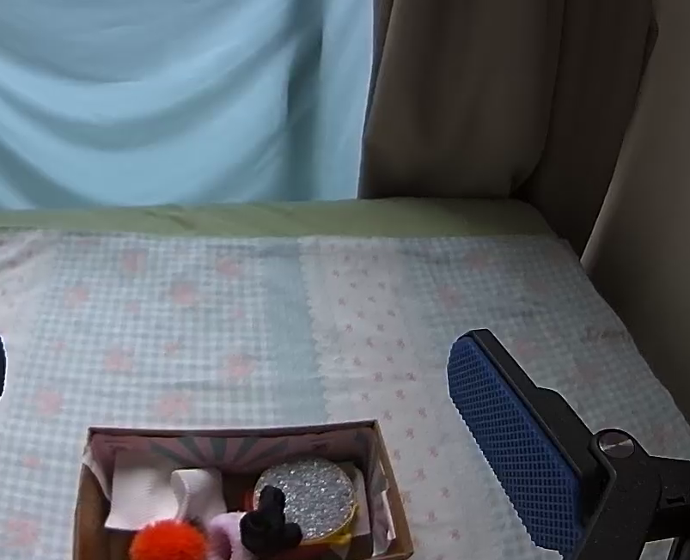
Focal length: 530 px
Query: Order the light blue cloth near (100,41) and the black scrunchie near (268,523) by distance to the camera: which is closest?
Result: black scrunchie
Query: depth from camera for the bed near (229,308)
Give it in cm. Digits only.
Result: 80.1
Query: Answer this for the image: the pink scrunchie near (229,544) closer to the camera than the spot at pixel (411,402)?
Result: Yes.
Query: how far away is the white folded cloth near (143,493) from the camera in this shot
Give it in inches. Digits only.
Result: 20.1
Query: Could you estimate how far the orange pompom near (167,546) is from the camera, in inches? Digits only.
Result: 17.1
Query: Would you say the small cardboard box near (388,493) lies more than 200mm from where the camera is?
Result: Yes.
